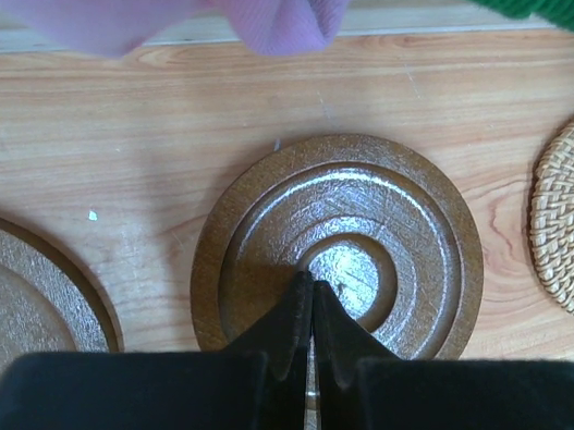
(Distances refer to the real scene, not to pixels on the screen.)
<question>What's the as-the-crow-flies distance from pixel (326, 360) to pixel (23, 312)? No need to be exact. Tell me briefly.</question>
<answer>The distance of pixel (326, 360) from pixel (23, 312) is about 10 cm.</answer>
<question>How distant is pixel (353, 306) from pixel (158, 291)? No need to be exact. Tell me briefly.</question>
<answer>From pixel (158, 291) to pixel (353, 306) it is 7 cm.</answer>
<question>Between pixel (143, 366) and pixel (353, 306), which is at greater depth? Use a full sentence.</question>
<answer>Comparing pixel (353, 306) and pixel (143, 366), the more distant object is pixel (353, 306).</answer>
